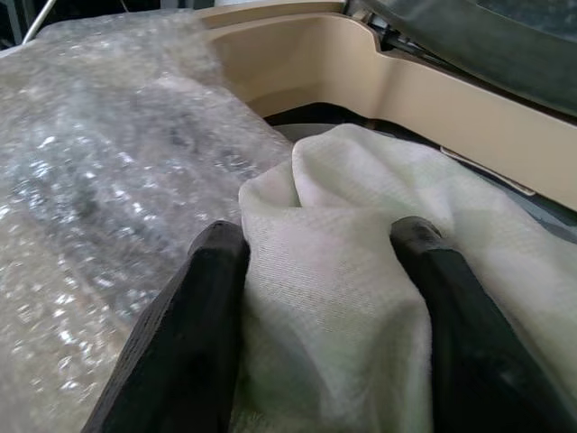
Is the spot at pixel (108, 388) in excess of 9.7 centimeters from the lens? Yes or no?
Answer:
No.
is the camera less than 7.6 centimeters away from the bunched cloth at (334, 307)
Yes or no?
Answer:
Yes.
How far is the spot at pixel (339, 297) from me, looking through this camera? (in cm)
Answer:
About 6.0 centimeters.
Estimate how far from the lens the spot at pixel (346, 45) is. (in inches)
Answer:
About 15.5 inches.
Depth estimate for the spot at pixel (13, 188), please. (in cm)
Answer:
About 11.4 centimeters.
